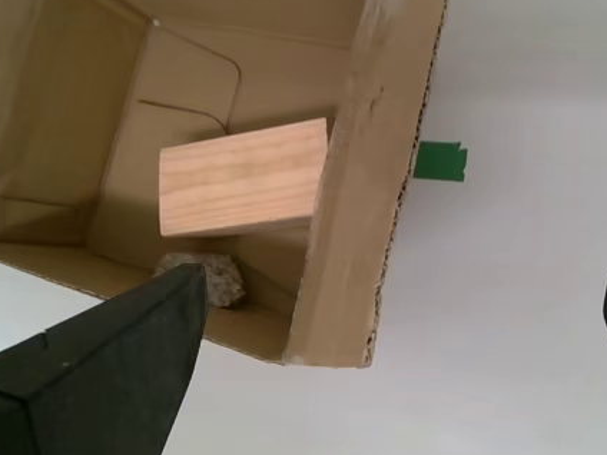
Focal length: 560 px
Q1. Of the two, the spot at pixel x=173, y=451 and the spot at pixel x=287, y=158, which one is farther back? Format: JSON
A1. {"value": "spot at pixel x=173, y=451"}

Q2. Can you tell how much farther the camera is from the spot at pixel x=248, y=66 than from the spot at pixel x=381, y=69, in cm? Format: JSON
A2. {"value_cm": 18.0}

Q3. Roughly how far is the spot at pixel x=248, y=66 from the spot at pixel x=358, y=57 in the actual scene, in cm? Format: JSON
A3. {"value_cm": 17.3}

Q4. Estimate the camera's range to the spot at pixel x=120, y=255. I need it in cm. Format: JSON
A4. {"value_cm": 44.2}

